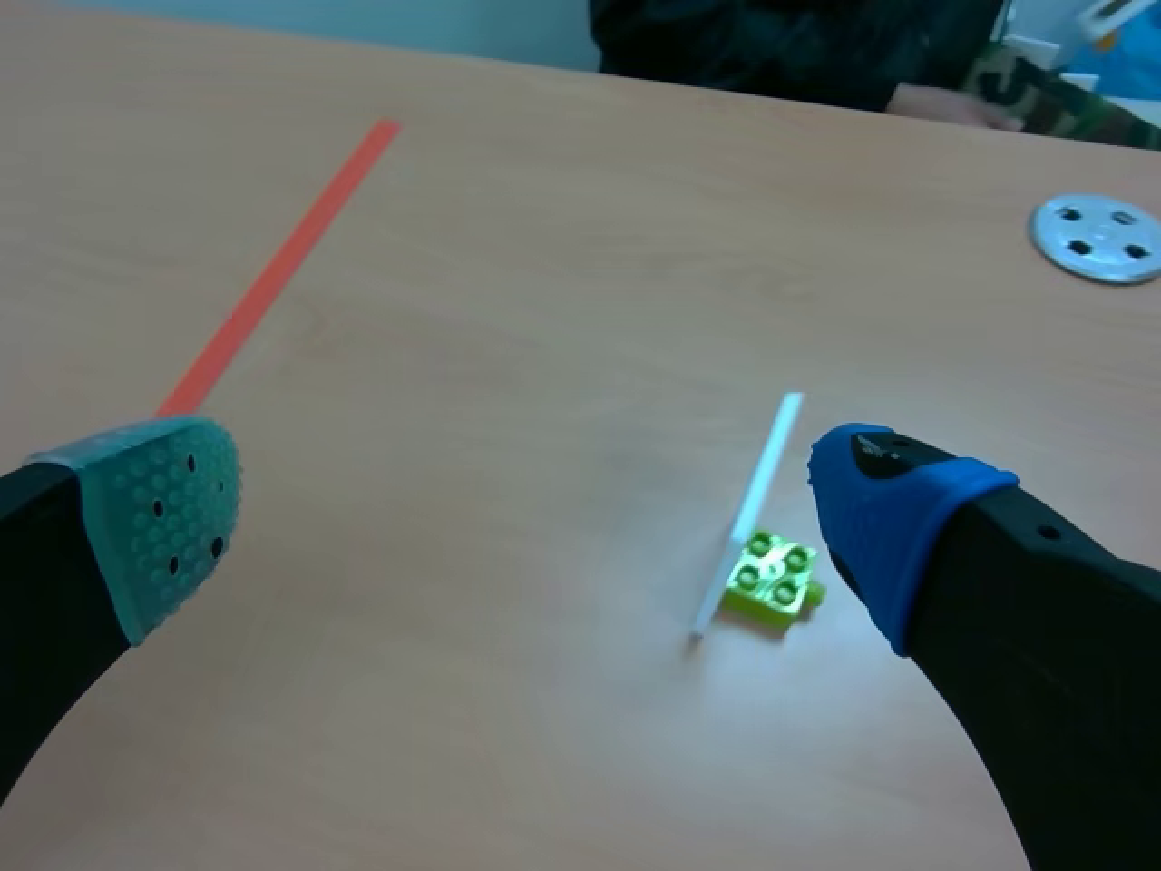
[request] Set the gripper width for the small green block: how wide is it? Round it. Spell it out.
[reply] Four centimetres.
